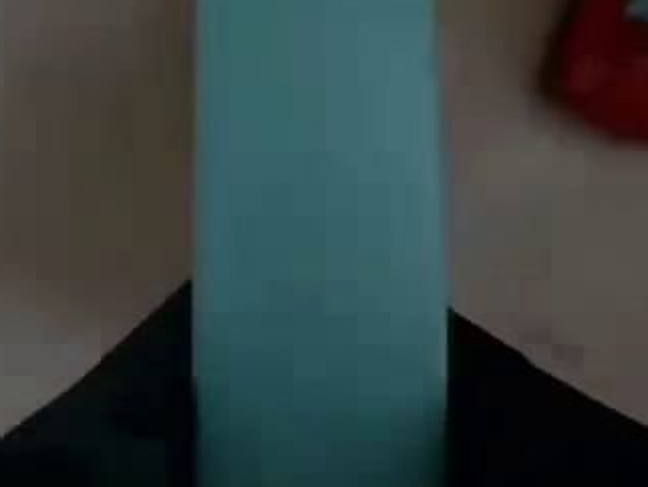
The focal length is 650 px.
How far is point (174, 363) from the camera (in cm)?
7.3
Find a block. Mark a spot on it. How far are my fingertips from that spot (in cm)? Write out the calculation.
Where the fingertips would meet: at (296, 304), depth ≈ 10.9 cm
Block: at (314, 363), depth ≈ 6.6 cm
Ahead = object depth − fingertip depth = 6.6 − 10.9 = -4.3 cm
Right of the fingertips ≈ -0.2 cm
Down from the fingertips ≈ -0.1 cm
Total distance = √(ahead² + right² + down²) = √((-4.3)² + (-0.2)² + (-0.1)²) = 4.3 cm
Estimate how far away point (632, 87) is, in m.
0.146
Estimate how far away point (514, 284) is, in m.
0.148
